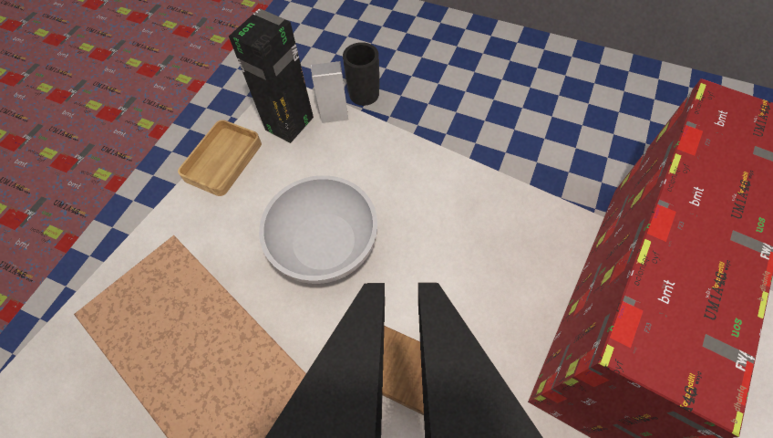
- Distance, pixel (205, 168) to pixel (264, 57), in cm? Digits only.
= 13
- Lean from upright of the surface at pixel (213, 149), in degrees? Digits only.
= 89
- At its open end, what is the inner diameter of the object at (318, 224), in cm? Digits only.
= 9
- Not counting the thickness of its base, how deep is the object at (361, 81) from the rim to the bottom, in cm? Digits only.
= 5
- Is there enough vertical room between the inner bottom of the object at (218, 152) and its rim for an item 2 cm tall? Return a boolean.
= false
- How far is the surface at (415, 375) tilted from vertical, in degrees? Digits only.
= 90
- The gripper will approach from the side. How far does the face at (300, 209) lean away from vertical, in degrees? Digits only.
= 43
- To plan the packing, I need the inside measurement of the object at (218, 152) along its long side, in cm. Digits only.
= 7
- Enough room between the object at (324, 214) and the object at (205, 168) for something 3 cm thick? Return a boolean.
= true
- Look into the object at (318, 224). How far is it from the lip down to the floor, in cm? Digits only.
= 3
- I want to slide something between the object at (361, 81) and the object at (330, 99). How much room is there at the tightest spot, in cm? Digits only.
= 1
